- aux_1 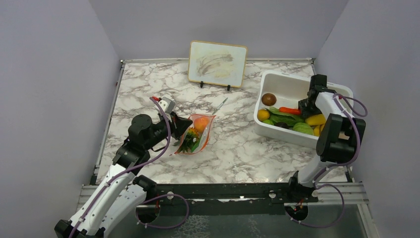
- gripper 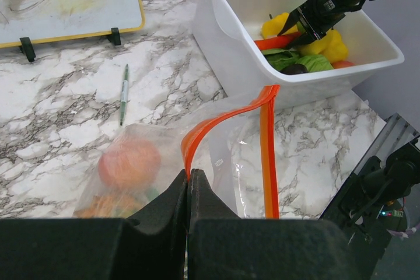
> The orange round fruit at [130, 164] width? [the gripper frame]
Approx. 9.0 cm.
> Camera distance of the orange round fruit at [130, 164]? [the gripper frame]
Approx. 37.6 cm.
